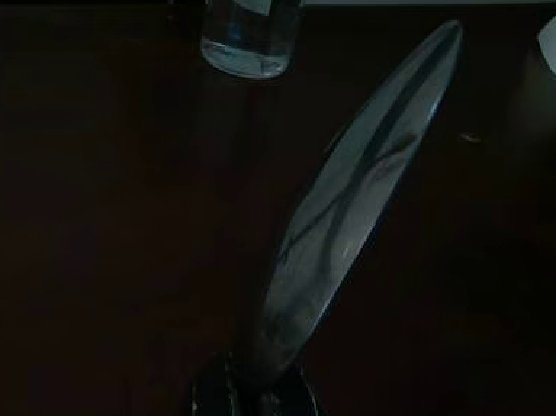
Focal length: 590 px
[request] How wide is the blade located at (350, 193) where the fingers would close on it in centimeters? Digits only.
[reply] 1.0
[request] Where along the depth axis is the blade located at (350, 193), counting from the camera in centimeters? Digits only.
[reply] 7.9
